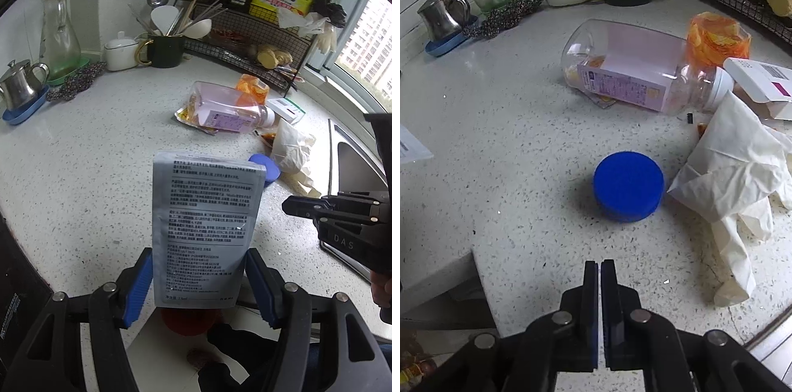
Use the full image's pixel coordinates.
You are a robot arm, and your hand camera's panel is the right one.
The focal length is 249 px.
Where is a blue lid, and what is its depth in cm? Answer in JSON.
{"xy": [629, 186], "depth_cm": 14.2}
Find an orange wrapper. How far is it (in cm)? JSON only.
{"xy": [716, 37], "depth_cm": 15.6}
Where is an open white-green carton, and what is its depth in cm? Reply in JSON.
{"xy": [786, 93], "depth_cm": 12.9}
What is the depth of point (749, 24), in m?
0.24
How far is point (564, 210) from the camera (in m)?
0.16
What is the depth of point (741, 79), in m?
0.14
